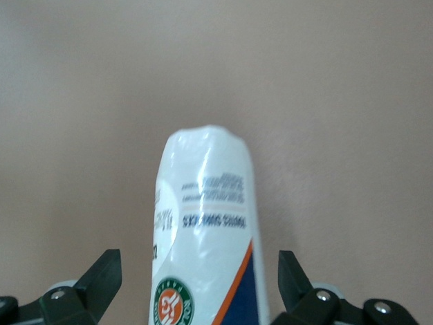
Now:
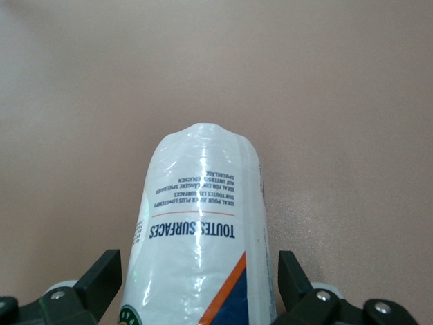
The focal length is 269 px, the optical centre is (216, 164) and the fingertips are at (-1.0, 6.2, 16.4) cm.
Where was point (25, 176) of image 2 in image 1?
[23, 166]
